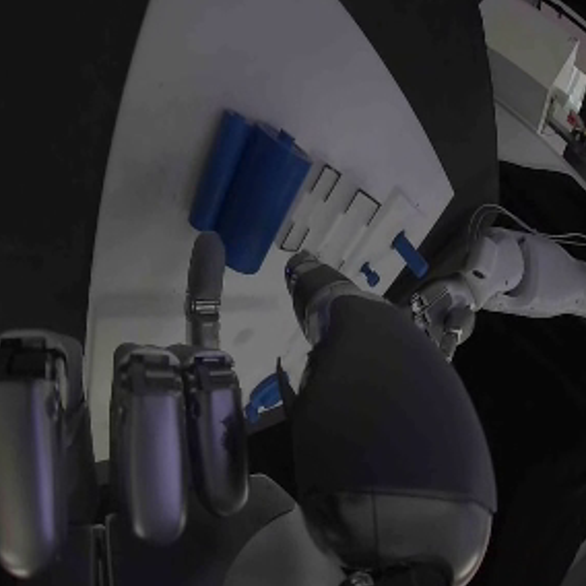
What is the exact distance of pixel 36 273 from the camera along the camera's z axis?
0.333 ft

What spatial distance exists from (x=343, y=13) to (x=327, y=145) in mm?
66

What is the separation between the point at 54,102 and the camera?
0.234 feet

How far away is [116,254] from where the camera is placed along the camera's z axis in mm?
126

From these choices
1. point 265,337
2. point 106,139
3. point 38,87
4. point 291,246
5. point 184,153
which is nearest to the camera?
point 38,87

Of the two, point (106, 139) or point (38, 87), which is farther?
point (106, 139)

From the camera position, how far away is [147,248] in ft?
0.45

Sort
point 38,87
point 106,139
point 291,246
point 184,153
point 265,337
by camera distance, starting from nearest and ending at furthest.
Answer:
point 38,87 < point 106,139 < point 184,153 < point 291,246 < point 265,337

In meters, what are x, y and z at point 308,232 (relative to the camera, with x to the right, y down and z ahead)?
(0.011, -0.034, 0.194)

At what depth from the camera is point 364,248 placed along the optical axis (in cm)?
27.3

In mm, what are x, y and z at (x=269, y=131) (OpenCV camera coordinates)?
(-10, -62, 125)

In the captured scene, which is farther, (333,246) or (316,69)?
(333,246)

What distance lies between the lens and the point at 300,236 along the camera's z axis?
0.632 feet

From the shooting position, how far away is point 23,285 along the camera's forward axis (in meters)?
0.10

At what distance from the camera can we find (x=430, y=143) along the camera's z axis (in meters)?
0.24

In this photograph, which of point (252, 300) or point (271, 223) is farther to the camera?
point (252, 300)

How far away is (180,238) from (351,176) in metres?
0.13

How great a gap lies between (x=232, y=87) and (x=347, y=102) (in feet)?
0.26

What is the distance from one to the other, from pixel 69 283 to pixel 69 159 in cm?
5.8

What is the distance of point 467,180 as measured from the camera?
1.191 feet

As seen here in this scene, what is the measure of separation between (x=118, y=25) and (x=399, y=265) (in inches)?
14.15

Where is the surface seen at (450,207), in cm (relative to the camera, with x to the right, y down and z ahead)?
(23.7, -10.2, 37.9)

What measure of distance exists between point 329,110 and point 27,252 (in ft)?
0.58
